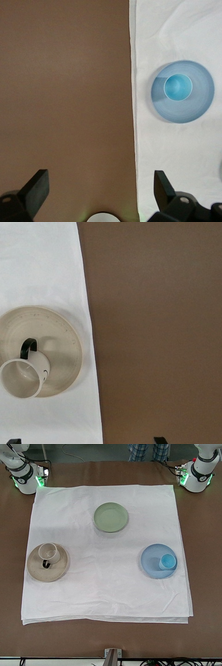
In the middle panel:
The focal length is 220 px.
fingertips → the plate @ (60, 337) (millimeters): 403
